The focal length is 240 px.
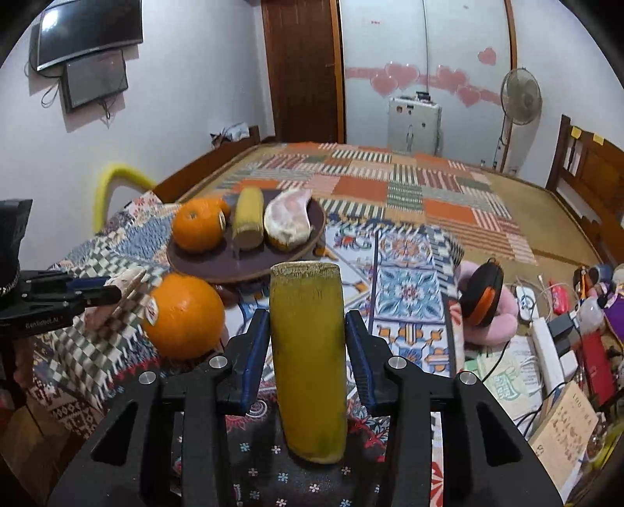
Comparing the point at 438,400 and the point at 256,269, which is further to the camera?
the point at 256,269

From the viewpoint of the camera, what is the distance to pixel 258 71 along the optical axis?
211.3 cm

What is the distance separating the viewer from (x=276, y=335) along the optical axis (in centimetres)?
10.9

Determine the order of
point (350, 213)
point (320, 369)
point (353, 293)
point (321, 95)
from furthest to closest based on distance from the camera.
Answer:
point (321, 95) → point (350, 213) → point (353, 293) → point (320, 369)

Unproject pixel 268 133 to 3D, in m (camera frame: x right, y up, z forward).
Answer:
(-0.440, 1.536, 2.660)

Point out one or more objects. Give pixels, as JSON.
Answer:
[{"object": "power strip", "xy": [550, 351]}, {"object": "fan", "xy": [520, 97]}]

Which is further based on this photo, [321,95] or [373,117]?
[321,95]

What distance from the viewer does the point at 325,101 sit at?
2.207m

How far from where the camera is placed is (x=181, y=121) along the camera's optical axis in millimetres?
1394

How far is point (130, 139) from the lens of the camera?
1.031 meters

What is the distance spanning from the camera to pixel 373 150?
1.126 m

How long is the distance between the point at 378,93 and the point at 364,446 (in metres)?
2.149

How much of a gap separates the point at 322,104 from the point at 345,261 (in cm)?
260.9

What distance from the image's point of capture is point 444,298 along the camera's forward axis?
0.198 metres

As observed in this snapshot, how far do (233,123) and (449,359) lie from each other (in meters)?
2.446

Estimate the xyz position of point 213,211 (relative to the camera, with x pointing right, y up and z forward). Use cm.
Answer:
(-10.1, 5.2, 25.0)

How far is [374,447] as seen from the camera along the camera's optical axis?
0.374 ft

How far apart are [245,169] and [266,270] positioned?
0.955 meters
